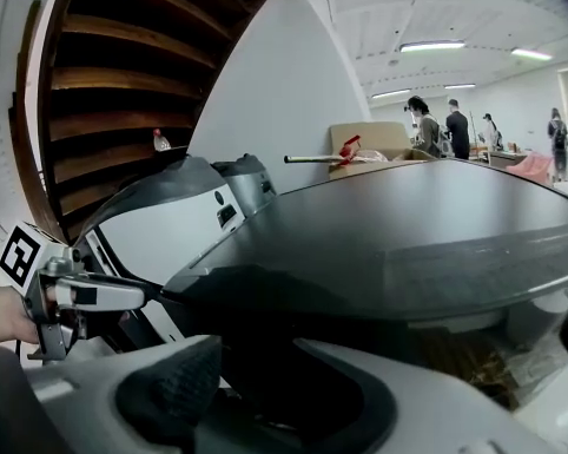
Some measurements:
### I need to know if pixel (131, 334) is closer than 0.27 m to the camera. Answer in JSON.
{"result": false}

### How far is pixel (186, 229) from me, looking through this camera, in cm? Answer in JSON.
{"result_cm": 43.1}

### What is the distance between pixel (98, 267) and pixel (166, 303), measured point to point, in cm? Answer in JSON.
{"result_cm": 54.2}

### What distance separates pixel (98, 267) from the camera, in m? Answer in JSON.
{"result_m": 0.399}

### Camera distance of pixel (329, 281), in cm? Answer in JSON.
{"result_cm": 12.3}

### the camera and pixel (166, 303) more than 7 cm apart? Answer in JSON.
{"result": true}

